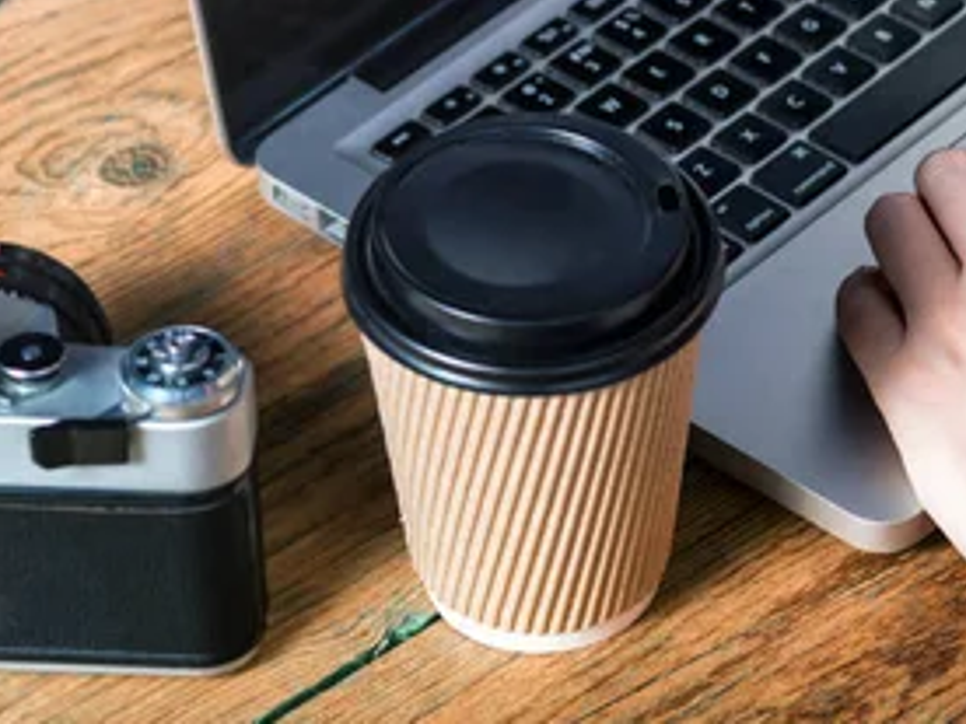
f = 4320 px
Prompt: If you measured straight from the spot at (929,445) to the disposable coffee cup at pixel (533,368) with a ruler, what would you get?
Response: About 14.3 centimetres.

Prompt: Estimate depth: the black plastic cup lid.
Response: I'd say 101.3 centimetres.

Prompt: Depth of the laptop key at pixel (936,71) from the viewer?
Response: 123.2 centimetres or so.

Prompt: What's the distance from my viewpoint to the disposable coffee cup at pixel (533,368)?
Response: The depth is 99.8 centimetres.

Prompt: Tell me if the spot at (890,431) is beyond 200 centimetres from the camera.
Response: No

